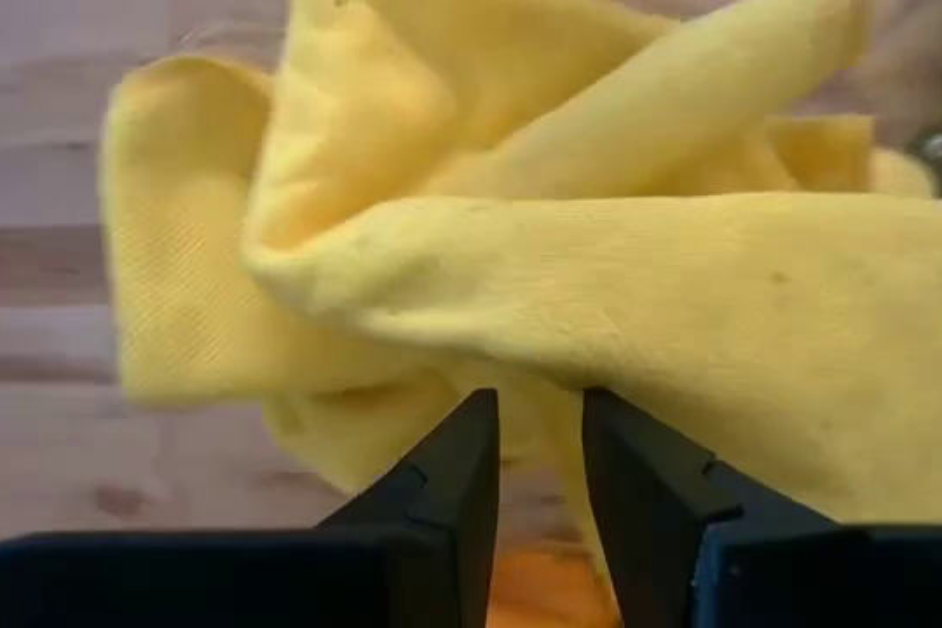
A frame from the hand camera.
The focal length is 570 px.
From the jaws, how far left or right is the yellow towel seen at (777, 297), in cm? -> Right by 4.6 cm.
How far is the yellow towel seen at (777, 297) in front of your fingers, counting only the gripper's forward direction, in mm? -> 11 mm.
